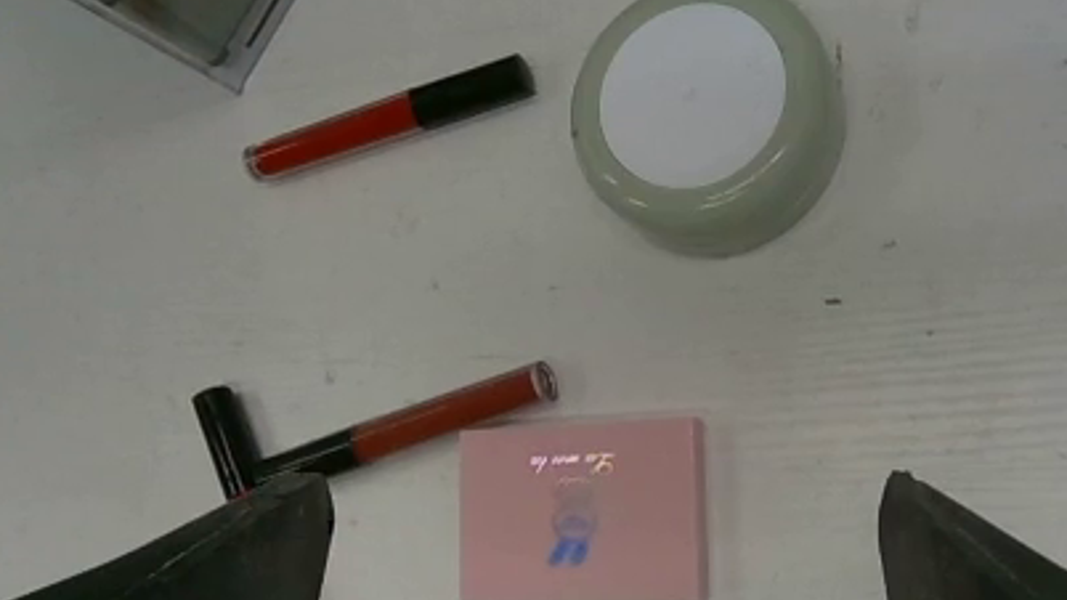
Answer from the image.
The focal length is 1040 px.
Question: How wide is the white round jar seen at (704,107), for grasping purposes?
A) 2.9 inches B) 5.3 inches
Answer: A

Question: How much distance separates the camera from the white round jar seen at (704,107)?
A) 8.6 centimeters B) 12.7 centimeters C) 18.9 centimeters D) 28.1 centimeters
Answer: D

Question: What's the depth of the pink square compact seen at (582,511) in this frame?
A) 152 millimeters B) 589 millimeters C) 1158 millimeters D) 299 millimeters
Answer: D

